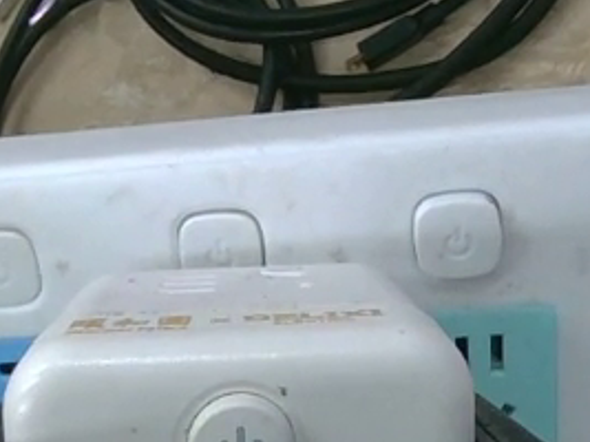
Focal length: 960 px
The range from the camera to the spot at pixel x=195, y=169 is 166 millimetres.
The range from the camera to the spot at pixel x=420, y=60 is 300 millimetres.
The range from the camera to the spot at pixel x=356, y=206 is 165 millimetres.
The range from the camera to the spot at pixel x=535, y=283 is 167 millimetres.
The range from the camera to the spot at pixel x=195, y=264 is 169 millimetres.
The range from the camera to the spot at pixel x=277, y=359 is 109 millimetres.
